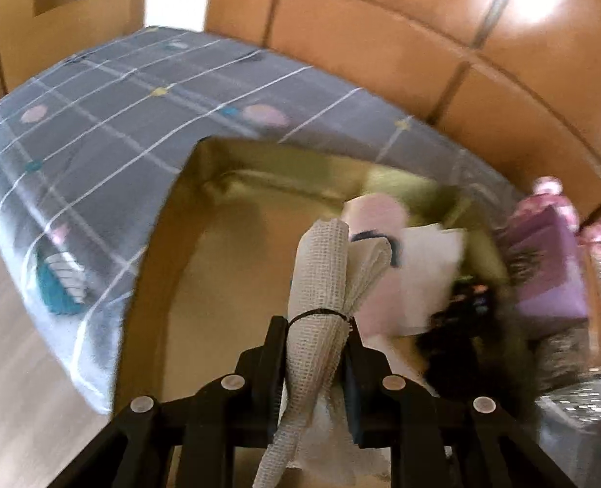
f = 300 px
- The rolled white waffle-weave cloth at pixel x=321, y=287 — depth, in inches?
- Approximately 4.3in.
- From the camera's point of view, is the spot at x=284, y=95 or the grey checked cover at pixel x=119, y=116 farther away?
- The spot at x=284, y=95.
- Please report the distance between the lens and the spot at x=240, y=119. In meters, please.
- Approximately 0.349m.
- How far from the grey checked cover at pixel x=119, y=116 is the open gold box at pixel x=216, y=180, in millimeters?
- Approximately 192mm.
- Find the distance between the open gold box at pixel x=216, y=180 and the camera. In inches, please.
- Approximately 10.7in.
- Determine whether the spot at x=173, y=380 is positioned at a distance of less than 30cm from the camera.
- Yes.
